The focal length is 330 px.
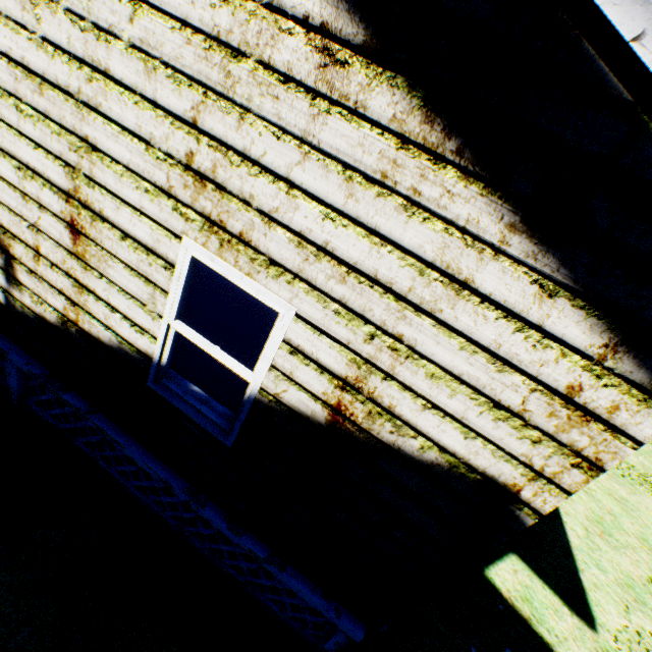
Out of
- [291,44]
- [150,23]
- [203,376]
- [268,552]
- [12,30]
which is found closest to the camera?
[291,44]

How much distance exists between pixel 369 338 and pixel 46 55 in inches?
123

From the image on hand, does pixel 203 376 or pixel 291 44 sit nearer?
pixel 291 44

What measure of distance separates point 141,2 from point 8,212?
239 centimetres

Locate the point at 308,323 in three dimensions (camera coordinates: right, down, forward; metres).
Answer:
(-0.13, -0.02, 2.30)

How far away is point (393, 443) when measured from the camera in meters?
2.36

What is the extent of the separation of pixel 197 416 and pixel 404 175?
2.67 metres

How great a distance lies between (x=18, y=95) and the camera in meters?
2.61

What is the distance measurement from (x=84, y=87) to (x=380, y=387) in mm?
3030

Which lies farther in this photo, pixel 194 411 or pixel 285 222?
pixel 194 411

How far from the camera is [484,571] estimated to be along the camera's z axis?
5.51 metres

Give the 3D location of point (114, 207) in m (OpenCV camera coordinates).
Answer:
(-1.70, -0.95, 2.62)

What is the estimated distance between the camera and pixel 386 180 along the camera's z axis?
1.82 m

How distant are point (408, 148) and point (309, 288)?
1005 mm

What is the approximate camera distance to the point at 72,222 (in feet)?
9.36

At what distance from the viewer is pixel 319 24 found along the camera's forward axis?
1700 millimetres

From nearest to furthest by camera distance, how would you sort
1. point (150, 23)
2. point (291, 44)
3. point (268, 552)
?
point (291, 44) → point (150, 23) → point (268, 552)

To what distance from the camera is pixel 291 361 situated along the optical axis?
246cm

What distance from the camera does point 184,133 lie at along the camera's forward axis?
218cm

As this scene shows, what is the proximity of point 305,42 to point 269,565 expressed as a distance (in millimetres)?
4188

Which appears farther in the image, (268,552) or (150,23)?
(268,552)

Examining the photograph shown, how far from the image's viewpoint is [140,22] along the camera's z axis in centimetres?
205

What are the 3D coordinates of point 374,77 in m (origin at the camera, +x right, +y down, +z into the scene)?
(0.25, -1.28, 1.69)
